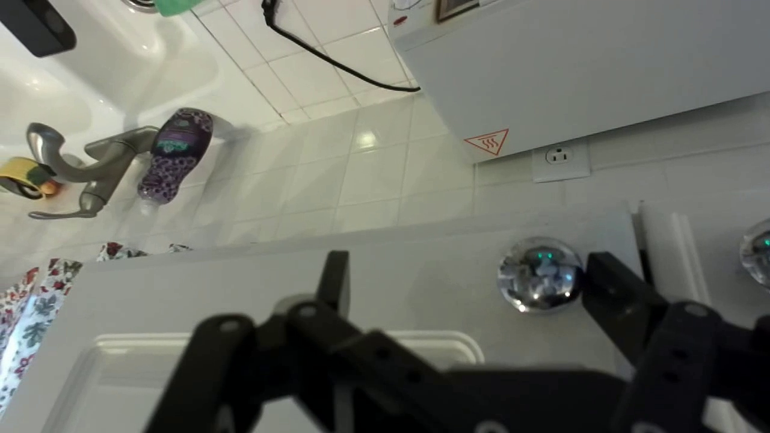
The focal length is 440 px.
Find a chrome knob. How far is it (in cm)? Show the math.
Position in the image: (541, 273)
Edges: (497, 275), (581, 275)
Span in pixels = 581 - 497 = 84 px
Real span ≈ 3.1 cm
Distance = focal length · real span / span in pixels = 440 · 3.1 / 84 = 16.2 cm
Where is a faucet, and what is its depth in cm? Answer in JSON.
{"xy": [105, 175], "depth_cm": 97.3}
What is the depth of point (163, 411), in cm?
8.2
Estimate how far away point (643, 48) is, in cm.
43.9
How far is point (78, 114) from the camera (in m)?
1.081
